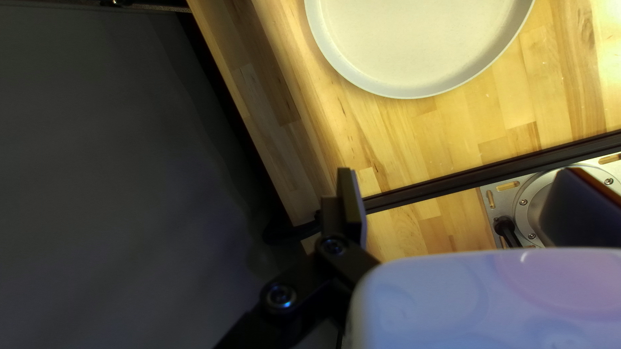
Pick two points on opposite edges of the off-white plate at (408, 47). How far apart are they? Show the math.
Actual span ≈ 21.4 cm
Edge pixels: (320, 49), (505, 49)
Apparent span = 505 - 320 = 185 px
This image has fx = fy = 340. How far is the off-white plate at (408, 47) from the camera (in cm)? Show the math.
Depth = focal length × actual span / apparent span = 340 × 21.4 / 185 = 39.3 cm
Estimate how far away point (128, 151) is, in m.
0.43
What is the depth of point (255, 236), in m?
0.64
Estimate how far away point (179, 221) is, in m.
0.47
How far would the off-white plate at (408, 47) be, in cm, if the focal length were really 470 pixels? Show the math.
Depth = focal length × actual span / apparent span = 470 × 21.4 / 185 = 54.4 cm
